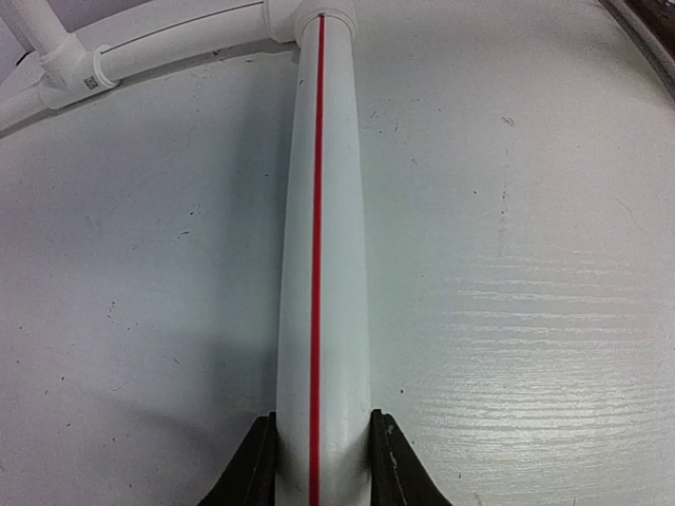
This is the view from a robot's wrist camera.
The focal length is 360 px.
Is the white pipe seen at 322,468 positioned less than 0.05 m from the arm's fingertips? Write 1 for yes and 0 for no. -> 1
